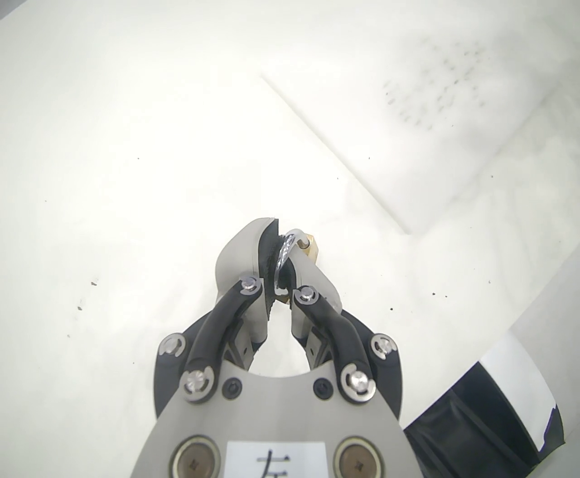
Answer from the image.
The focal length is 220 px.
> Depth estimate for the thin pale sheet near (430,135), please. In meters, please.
Around 0.190 meters
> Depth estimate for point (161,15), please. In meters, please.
Around 0.186 meters
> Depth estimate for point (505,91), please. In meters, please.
Around 0.198 meters
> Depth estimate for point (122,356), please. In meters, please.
Around 0.166 meters
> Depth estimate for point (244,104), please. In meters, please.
Around 0.184 meters
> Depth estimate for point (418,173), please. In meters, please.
Around 0.188 meters
